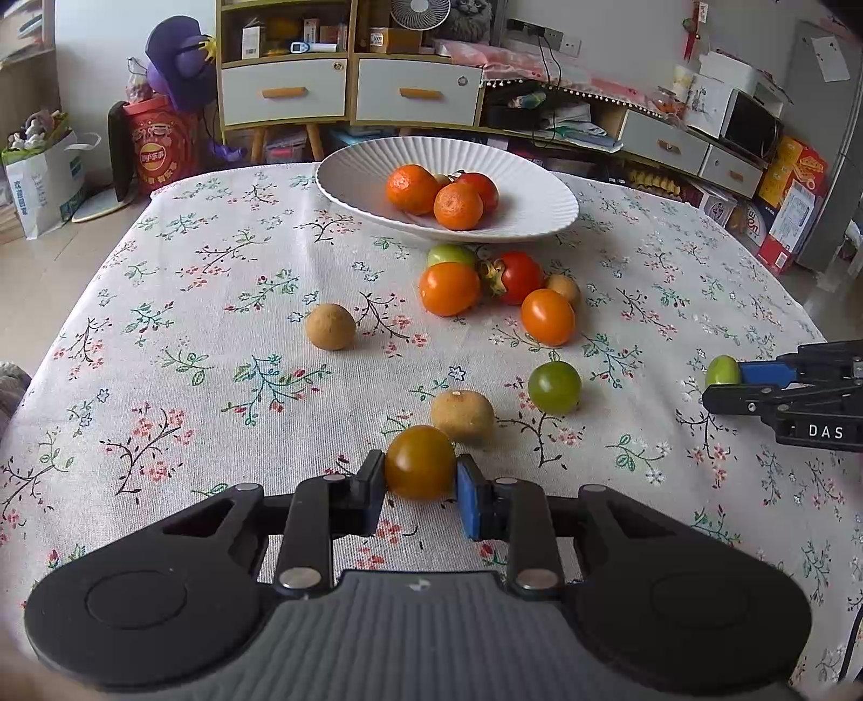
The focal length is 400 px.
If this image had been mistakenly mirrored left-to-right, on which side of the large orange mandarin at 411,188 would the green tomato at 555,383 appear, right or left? left
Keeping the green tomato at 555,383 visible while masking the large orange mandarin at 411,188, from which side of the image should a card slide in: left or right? left
